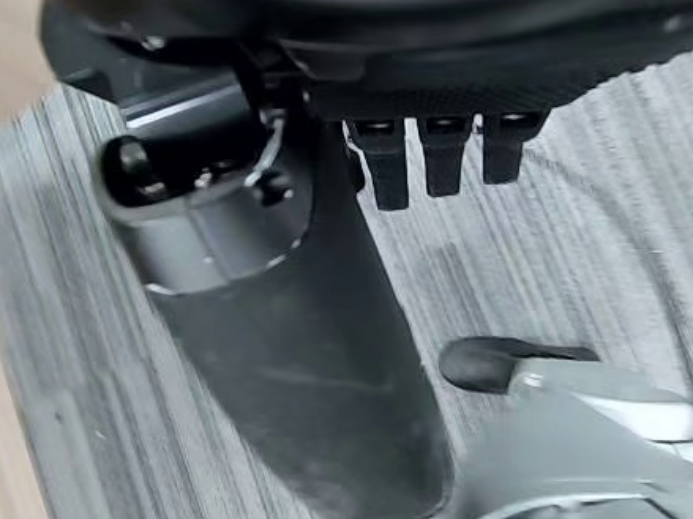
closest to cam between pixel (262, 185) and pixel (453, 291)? pixel (262, 185)
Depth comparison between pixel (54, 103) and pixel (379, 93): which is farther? pixel (54, 103)
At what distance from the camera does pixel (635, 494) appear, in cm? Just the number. 11.4
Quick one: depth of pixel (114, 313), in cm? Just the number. 73.7
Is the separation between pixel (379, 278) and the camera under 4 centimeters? no
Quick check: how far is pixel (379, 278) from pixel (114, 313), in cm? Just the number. 73.4
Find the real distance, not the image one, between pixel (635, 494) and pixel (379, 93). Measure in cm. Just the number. 11.8
